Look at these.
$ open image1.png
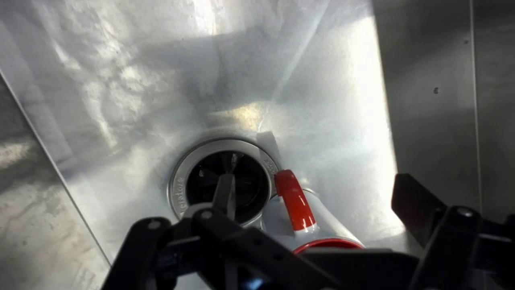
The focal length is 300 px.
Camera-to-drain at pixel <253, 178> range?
Somewhere near 30.9 centimeters.

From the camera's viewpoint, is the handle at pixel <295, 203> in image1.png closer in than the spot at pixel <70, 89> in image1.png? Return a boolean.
True

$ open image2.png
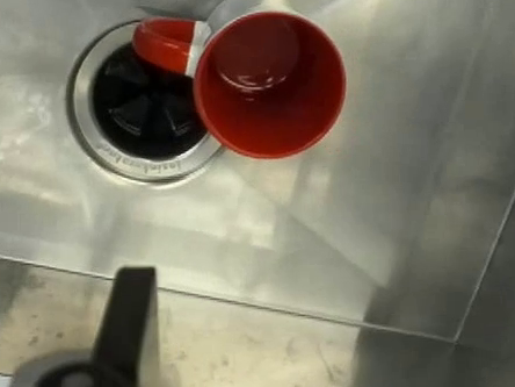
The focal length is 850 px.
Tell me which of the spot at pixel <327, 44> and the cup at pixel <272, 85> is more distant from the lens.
The cup at pixel <272, 85> is deeper.

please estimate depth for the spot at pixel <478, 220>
It's roughly 67.3 centimeters from the lens.

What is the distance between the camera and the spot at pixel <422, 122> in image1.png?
Depth: 30.9 centimeters.

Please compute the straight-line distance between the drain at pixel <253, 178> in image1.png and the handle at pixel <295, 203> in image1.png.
About 9.6 centimeters apart.

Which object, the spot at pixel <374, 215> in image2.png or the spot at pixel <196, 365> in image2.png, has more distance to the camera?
The spot at pixel <374, 215> in image2.png, by depth.

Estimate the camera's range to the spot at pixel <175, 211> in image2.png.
It's roughly 63.2 centimeters from the lens.

